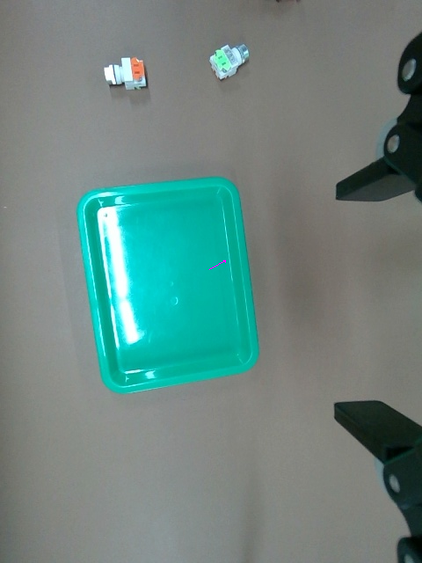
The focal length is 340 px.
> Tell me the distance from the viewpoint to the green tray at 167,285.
About 58.2 centimetres from the camera.
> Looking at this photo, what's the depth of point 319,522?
The camera is 63.9 centimetres from point 319,522.
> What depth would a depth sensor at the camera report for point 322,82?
About 61.3 centimetres from the camera.
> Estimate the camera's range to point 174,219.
Its depth is about 58.1 centimetres.
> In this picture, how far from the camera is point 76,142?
I'd estimate 55.4 centimetres.
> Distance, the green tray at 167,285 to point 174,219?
They're about 11.3 centimetres apart.
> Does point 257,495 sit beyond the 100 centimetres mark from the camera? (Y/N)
N
